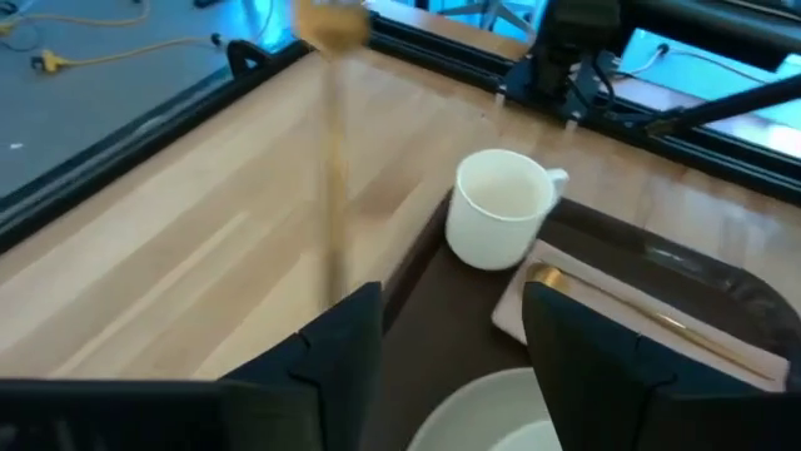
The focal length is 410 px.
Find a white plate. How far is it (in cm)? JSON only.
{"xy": [484, 417], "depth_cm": 30.5}
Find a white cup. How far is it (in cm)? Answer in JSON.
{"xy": [507, 192], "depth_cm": 38.8}
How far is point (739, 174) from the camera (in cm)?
50.5
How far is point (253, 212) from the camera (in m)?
0.44
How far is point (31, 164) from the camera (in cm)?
166.1
